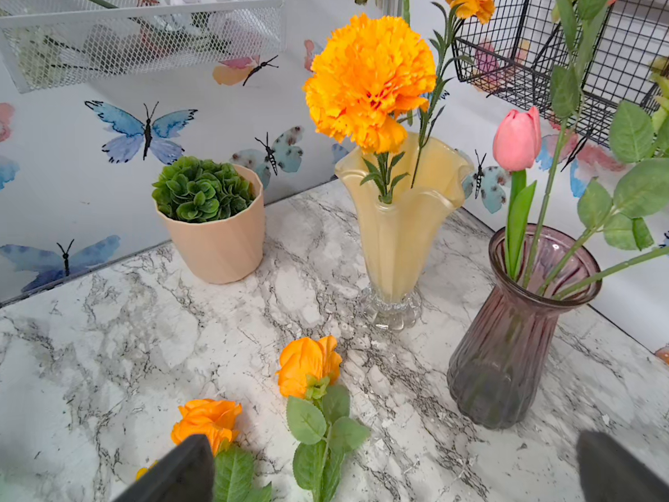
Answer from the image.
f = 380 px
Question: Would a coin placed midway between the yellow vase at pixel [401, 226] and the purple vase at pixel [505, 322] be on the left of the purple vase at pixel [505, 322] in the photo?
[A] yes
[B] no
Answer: [A] yes

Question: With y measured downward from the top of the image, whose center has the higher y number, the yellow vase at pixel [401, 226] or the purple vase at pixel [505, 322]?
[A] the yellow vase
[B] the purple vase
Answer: [B] the purple vase

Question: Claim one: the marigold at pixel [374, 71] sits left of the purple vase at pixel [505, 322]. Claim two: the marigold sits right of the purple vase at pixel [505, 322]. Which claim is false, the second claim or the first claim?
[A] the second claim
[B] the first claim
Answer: [A] the second claim

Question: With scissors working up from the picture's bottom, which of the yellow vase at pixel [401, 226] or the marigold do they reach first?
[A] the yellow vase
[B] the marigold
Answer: [A] the yellow vase

